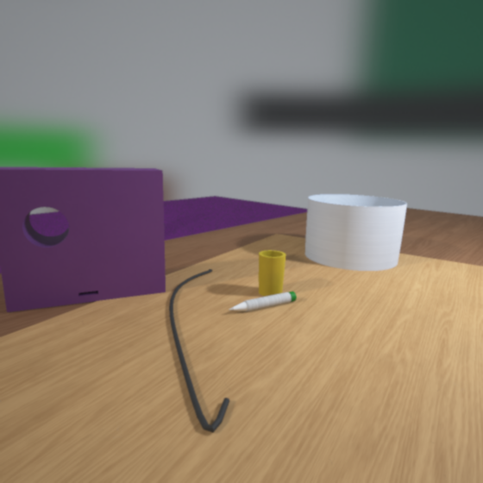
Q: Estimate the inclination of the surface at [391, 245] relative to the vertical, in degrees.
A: 1 degree
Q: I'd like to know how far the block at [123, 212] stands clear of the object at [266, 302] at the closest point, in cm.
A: 9.8 cm
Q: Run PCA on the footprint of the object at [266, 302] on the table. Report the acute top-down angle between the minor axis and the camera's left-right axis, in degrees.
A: 60 degrees
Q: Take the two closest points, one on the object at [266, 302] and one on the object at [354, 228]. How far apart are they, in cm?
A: 15.5 cm
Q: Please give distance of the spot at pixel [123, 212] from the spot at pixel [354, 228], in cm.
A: 32.6 cm
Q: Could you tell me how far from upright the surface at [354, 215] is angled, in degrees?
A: 0 degrees
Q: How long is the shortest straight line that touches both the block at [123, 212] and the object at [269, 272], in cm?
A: 11.3 cm
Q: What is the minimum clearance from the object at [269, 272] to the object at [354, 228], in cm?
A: 13.7 cm
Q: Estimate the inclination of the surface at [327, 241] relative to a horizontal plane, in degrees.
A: 89 degrees
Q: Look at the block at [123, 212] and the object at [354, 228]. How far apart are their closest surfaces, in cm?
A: 25.1 cm
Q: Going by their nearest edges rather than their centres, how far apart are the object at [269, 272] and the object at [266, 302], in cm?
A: 1.2 cm
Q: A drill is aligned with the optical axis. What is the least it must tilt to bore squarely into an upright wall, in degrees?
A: 14 degrees
